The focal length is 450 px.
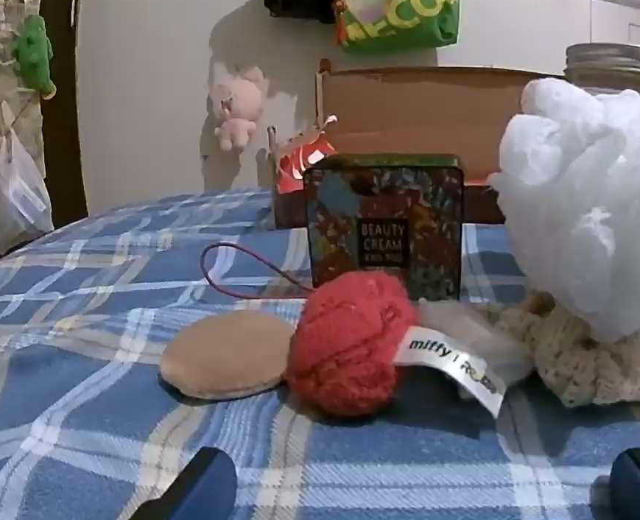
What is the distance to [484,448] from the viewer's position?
10.8 centimetres

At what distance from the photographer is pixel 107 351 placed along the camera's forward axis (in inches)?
7.07

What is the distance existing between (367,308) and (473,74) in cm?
45.6

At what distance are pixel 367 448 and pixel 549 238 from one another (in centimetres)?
7.4

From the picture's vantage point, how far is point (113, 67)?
141.3 cm

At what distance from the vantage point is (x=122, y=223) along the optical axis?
0.47 metres

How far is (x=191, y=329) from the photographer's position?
17.2cm

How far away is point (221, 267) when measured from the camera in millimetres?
277

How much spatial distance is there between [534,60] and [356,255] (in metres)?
1.32

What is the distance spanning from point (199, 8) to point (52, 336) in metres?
1.44

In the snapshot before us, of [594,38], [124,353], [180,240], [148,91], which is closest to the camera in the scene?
[124,353]

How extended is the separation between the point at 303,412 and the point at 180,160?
4.879 ft

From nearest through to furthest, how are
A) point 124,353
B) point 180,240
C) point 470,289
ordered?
point 124,353
point 470,289
point 180,240

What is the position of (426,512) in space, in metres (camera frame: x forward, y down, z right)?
(0.091, 0.058, 0.023)

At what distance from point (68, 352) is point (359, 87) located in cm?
43.9

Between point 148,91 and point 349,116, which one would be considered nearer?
point 349,116

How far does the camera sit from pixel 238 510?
3.90 inches

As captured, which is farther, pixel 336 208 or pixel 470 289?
pixel 470 289

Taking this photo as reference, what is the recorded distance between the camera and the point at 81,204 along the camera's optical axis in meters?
1.55

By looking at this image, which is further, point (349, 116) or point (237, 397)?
point (349, 116)

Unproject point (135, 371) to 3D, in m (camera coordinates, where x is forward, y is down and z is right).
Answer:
(0.165, 0.041, -0.075)

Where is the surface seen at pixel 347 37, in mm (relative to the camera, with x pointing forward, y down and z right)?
(1122, -605, 44)

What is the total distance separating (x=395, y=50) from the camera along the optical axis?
1.16 metres
